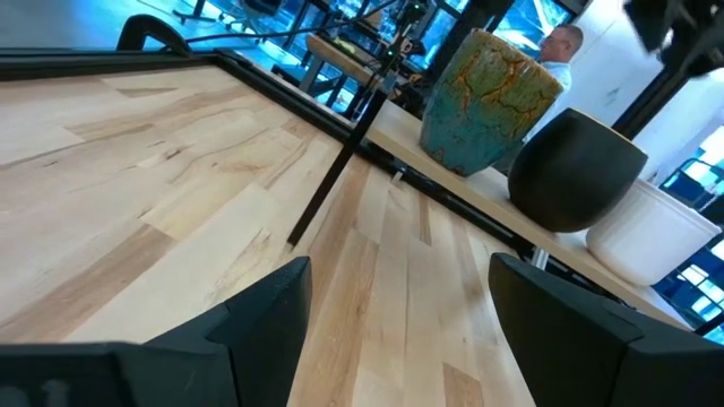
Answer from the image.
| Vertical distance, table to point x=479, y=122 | 202 mm |
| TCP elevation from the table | 169 mm |
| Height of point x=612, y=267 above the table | 153 mm |
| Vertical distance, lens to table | 222 mm |
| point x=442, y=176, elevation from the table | 143 mm |
